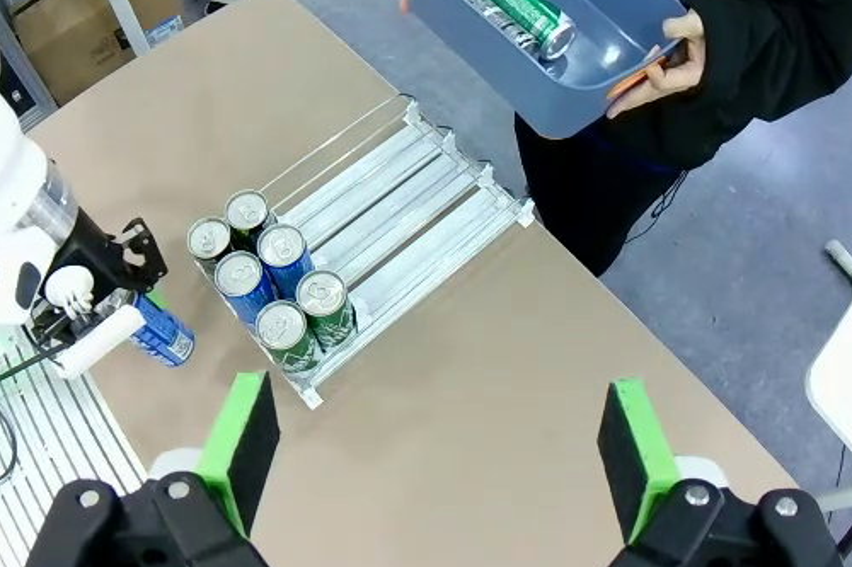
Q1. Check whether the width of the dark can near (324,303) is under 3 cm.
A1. nope

